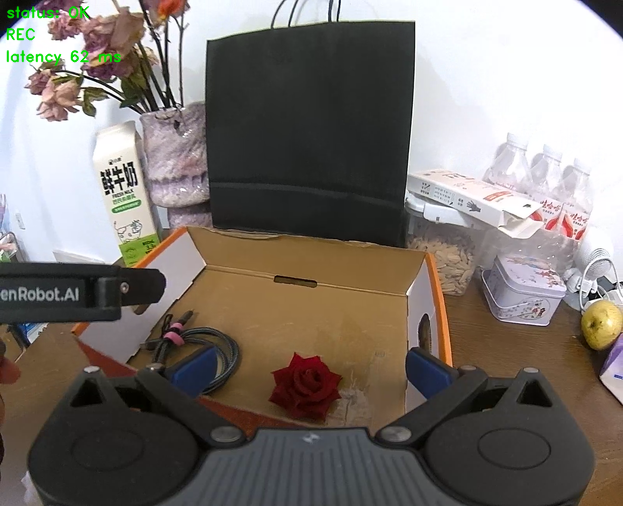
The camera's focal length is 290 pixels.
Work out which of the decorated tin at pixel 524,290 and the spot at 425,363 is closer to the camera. The spot at 425,363
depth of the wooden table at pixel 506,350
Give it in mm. Approx. 277 millimetres
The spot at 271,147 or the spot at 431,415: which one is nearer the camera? The spot at 431,415
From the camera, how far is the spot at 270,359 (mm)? Approx. 281 millimetres
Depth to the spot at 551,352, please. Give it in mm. Approx. 264 millimetres
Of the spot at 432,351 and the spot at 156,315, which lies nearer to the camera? The spot at 432,351
